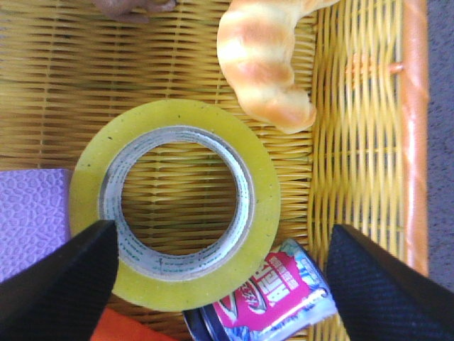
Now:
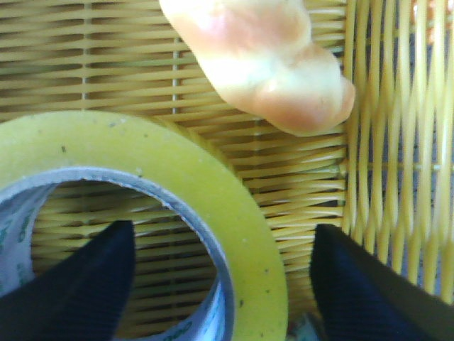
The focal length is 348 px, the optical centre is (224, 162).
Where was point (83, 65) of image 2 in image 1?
[167, 87]
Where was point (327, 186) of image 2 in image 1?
[301, 168]
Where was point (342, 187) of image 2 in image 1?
[310, 170]
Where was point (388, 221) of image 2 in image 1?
[334, 185]
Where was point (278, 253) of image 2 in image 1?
[276, 179]
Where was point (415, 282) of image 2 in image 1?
[348, 217]
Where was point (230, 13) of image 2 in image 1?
[256, 65]
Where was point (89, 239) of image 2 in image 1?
[157, 188]
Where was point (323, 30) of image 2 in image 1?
[300, 81]
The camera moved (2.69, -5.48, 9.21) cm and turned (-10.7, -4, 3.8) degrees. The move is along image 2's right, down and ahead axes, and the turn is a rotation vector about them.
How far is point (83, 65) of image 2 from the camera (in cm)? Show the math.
Same point in image 1: (167, 87)
Lens distortion: small
Without the rotation = (167, 87) rotated by (10.7, 4, -3.8) degrees = (182, 20)
Disparity in x = 182 - 83 = 99 px
Pixels from centre = 182 - 224 = -42 px
Depth = (focal length · move right - pixels from centre · move ahead) / disparity = (348 · 2.69 - (-42) · 9.21) / 99 = (936.12 - (-386.82)) / 99 = 1322.94 / 99 = 13.4 cm
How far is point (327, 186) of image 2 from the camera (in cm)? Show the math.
Same point in image 1: (301, 168)
Lens distortion: small
Without the rotation = (301, 168) rotated by (10.7, 4, -3.8) degrees = (326, 96)
Disparity in y = 96 - 186 = -90 px
Pixels from centre = 96 - 162 = -66 px
Depth = (focal length · move down - pixels from centre · move ahead) / disparity = (348 · (-5.48) - (-66) · 9.21) / (-90) = (-1907.04 - (-607.86)) / (-90) = -1299.18 / (-90) = 14.4 cm
